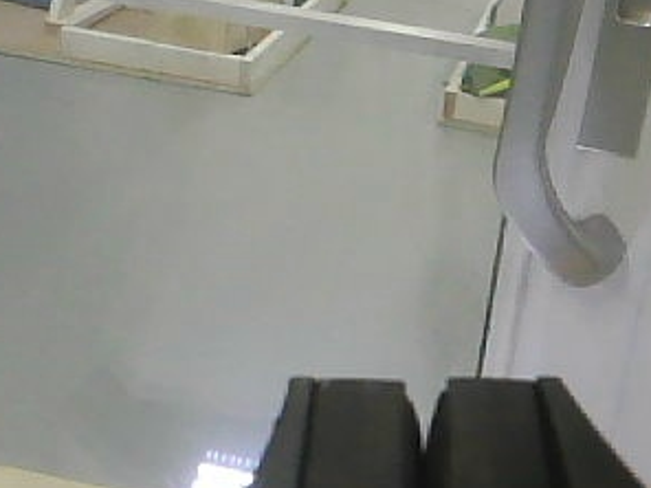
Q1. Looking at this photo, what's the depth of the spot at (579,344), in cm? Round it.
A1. Approximately 53 centimetres.

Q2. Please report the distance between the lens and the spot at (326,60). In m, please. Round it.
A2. Approximately 0.52 metres.

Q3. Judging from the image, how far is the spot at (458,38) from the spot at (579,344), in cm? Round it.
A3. Approximately 16 centimetres.

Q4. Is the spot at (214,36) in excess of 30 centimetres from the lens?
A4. Yep.

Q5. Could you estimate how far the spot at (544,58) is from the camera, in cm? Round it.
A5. Approximately 44 centimetres.

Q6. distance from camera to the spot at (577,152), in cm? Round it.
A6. Approximately 49 centimetres.

